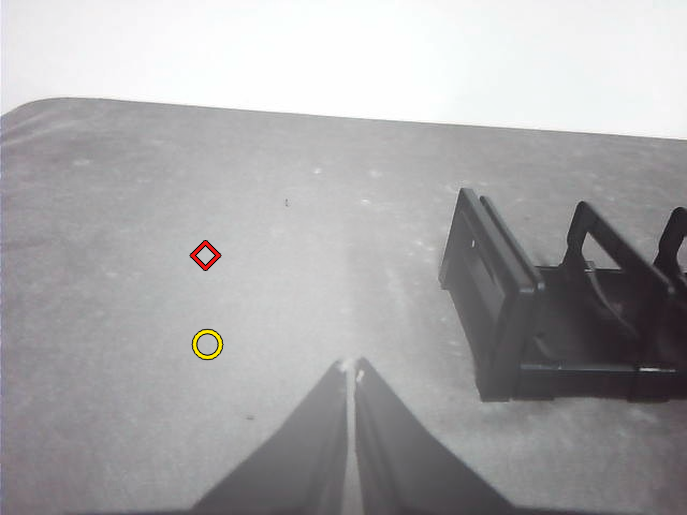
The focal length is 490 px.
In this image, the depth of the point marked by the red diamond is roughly 376 millimetres.
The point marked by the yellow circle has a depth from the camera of 295 millimetres.
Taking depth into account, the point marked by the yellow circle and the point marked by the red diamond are 100 millimetres apart.
